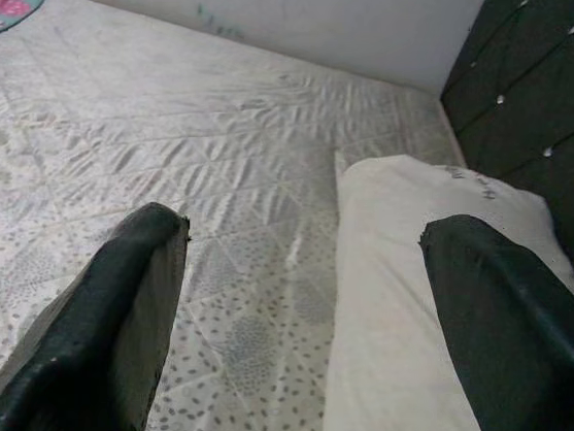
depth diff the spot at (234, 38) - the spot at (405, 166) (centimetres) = 70
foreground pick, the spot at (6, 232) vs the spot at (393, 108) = spot at (6, 232)
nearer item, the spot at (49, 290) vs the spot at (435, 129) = spot at (49, 290)
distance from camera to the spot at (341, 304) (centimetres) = 53
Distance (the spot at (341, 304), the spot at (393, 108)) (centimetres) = 86
